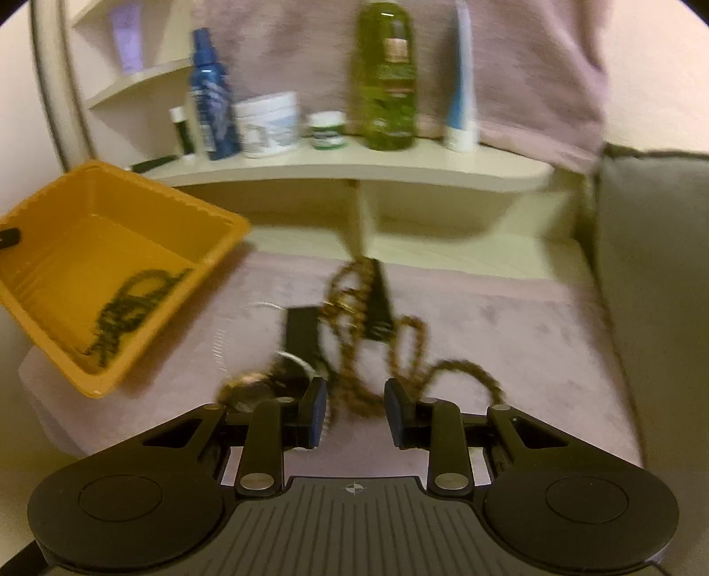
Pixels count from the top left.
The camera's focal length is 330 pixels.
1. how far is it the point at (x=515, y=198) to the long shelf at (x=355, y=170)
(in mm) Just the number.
185
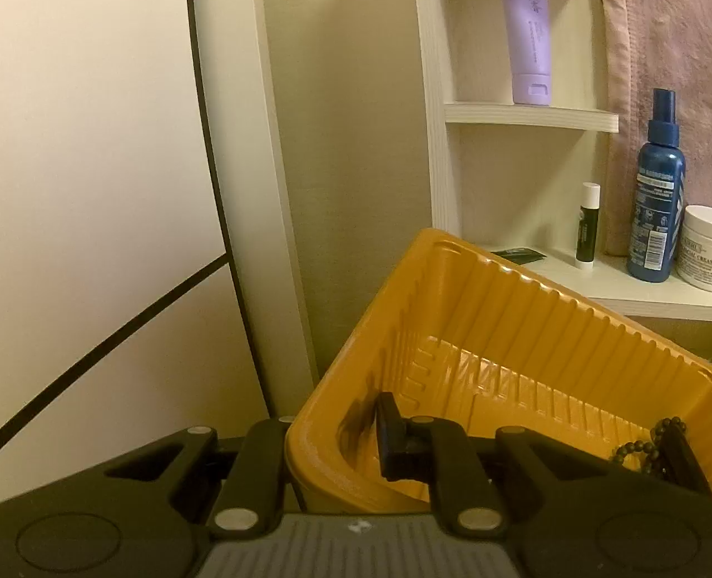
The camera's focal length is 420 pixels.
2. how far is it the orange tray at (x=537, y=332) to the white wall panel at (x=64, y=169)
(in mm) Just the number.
345
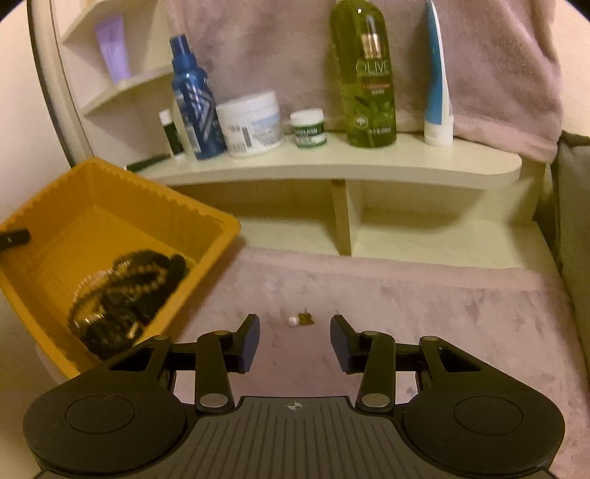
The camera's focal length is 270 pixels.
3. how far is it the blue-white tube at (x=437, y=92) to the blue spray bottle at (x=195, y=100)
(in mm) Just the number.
239
